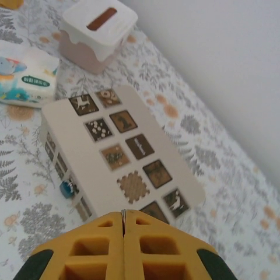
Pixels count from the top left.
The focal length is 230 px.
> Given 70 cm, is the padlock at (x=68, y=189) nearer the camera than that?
Yes.
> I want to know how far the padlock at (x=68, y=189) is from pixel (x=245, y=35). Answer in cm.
52.6 cm.
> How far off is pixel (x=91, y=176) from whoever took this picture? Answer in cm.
30.9 cm.
